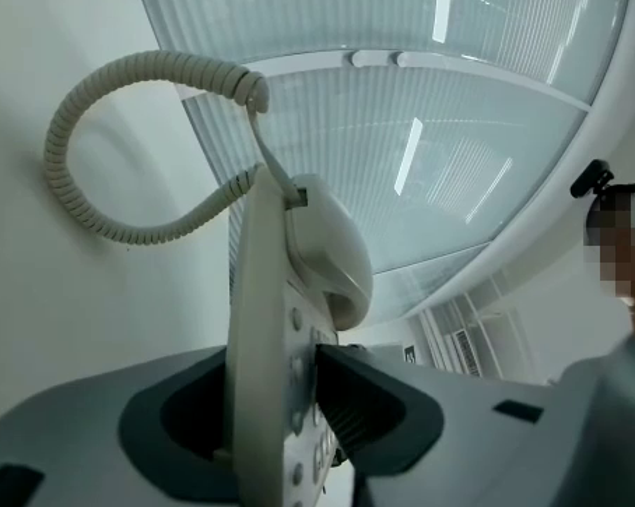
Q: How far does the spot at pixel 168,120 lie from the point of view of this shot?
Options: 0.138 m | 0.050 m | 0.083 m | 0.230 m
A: 0.230 m
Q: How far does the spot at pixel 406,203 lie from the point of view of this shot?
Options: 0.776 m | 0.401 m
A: 0.776 m
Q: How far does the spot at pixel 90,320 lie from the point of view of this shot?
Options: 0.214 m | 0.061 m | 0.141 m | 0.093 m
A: 0.093 m
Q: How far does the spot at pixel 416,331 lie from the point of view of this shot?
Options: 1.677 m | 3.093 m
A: 3.093 m
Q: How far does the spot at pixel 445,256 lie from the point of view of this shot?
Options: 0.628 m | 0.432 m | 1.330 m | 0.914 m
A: 1.330 m
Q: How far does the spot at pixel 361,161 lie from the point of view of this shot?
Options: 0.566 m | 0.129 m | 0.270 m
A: 0.566 m
